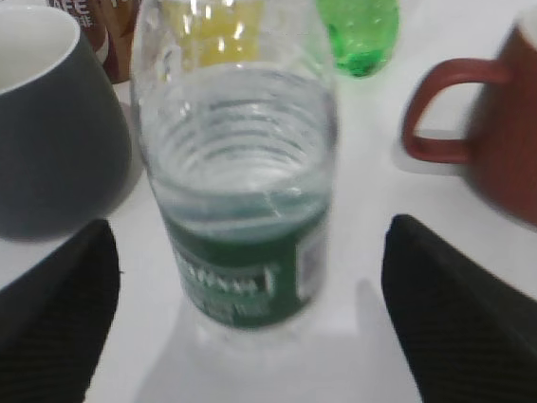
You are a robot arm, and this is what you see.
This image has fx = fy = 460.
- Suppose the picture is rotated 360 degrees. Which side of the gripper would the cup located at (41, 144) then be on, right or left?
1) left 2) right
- 1
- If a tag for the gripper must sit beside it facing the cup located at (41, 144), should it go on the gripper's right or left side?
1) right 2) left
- 2
